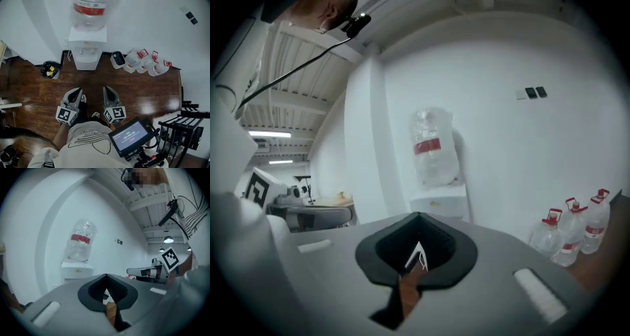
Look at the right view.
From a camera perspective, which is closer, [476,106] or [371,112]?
[476,106]

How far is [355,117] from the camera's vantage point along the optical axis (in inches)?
33.40

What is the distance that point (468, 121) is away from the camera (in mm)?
640

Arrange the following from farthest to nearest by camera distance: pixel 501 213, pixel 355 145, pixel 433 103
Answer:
pixel 355 145, pixel 433 103, pixel 501 213

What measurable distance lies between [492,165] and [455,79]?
74.8 centimetres

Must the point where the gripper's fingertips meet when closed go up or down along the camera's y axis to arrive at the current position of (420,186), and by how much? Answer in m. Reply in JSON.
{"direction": "down", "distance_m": 0.073}

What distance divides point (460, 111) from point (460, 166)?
41.3cm

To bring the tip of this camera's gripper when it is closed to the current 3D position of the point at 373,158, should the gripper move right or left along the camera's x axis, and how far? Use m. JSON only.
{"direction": "left", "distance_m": 0.362}

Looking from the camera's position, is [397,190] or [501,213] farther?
[397,190]

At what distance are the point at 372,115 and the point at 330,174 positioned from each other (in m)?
1.916

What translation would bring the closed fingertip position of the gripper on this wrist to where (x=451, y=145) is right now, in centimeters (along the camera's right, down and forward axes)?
(16.8, -15.7, 39.5)

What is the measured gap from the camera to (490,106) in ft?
1.843

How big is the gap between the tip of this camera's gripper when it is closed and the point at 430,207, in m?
0.386

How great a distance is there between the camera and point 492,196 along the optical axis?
23.27 inches

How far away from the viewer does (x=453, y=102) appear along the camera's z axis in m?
0.670

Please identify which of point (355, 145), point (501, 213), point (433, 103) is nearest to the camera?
point (501, 213)

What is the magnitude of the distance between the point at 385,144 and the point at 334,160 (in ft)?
5.055

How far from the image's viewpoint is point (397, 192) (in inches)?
33.86

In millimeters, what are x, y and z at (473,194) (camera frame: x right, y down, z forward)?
(382, 207, 651)

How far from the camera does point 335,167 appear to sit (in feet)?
5.183

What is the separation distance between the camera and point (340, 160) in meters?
1.460

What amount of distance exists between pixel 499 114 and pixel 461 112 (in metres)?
0.281

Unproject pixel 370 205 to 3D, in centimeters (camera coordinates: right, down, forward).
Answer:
(-43.8, 35.5, 79.5)

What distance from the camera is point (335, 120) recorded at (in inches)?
60.69

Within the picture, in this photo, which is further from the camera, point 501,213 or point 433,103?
point 433,103

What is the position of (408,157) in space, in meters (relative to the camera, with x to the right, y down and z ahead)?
(-0.104, -0.076, 0.861)

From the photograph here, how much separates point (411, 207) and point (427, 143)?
344mm
